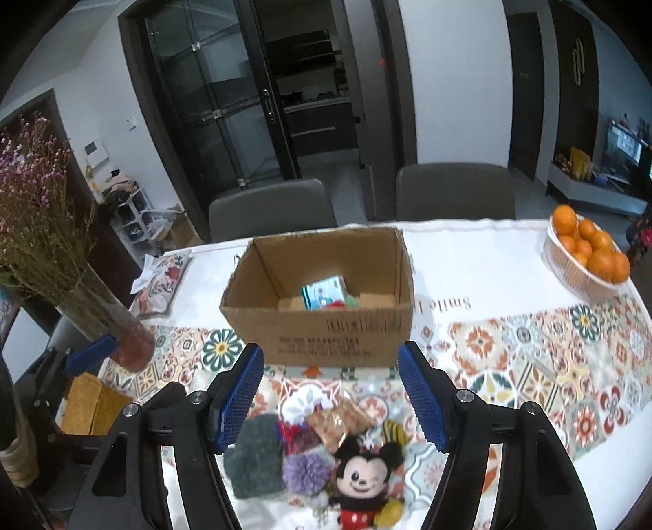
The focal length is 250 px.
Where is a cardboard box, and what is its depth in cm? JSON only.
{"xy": [265, 302], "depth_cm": 42.6}
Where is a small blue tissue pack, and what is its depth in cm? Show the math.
Pixel: (327, 291)
Edge pixels: (303, 298), (345, 287)
Span in pixels = √((345 − 303)² + (298 − 287)²) = 43 px
True span ≈ 7.6 cm
Distance = focal length × true span / span in pixels = 250 × 7.6 / 43 = 44.2 cm
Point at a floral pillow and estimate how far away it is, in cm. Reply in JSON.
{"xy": [153, 301], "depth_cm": 51.2}
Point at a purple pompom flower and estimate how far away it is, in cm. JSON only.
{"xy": [306, 471], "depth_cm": 22.9}
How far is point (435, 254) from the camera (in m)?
0.508
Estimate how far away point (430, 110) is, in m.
0.998
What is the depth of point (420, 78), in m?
0.880
